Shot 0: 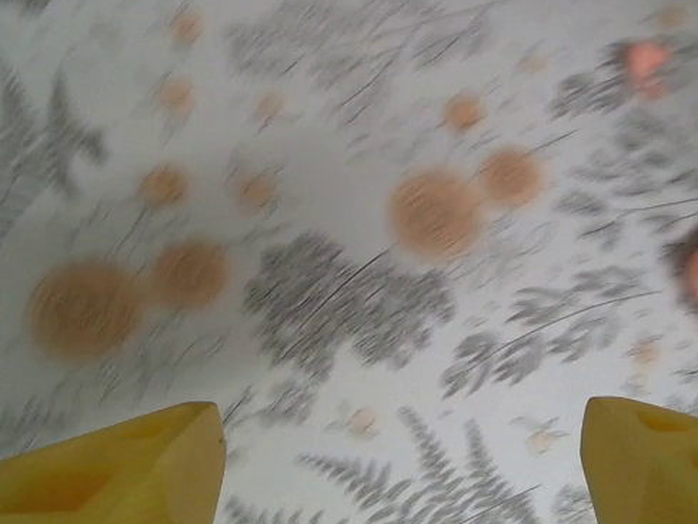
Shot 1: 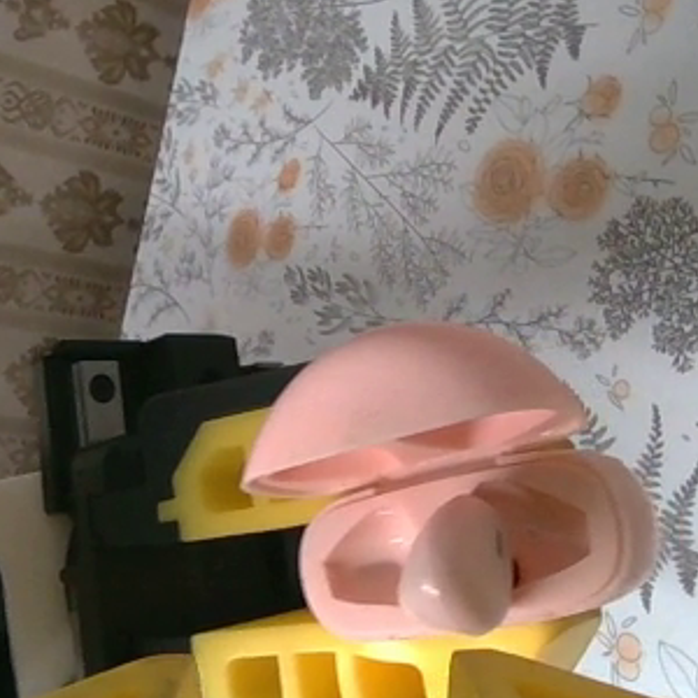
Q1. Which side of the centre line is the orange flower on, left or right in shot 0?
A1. left

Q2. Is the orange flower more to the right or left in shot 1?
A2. right

